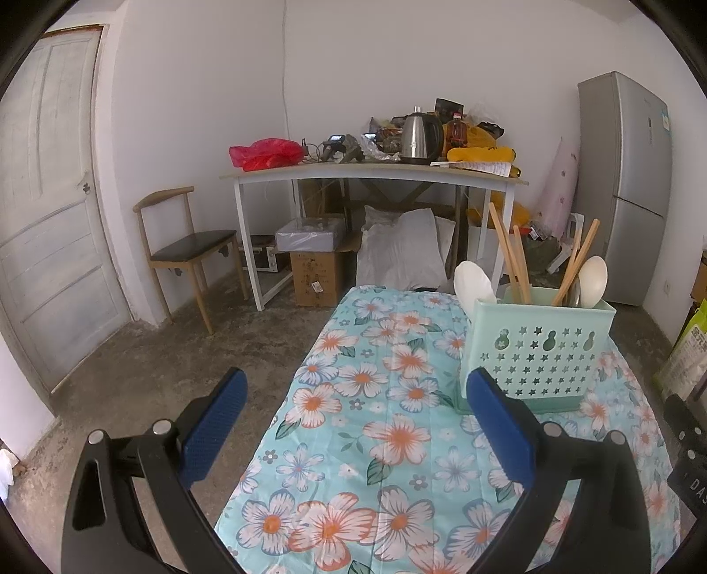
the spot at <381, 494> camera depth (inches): 7.7
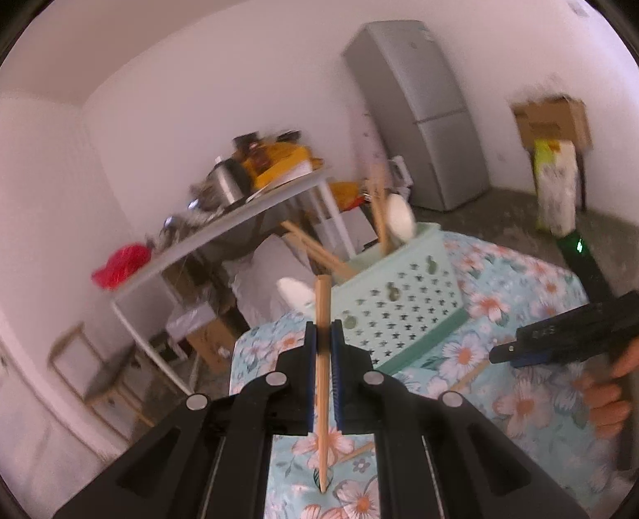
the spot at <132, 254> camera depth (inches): 36.3
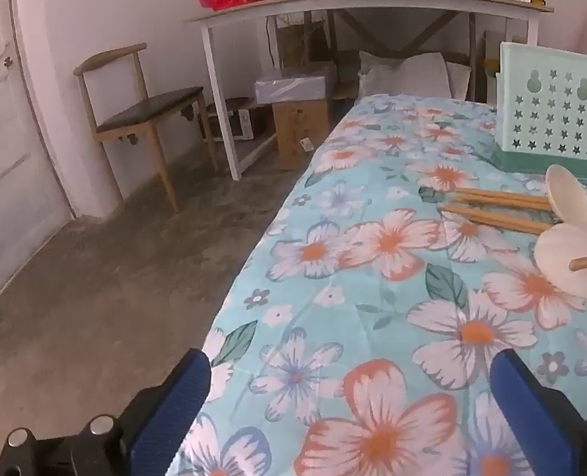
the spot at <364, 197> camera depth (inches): 11.0
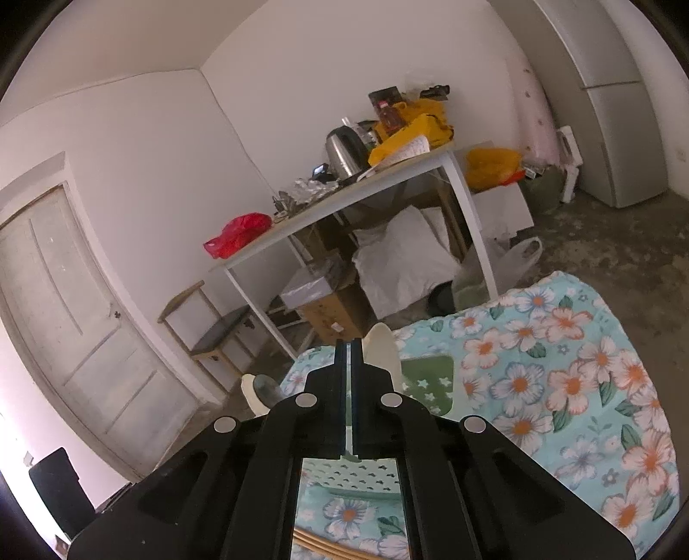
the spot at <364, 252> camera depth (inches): 50.5
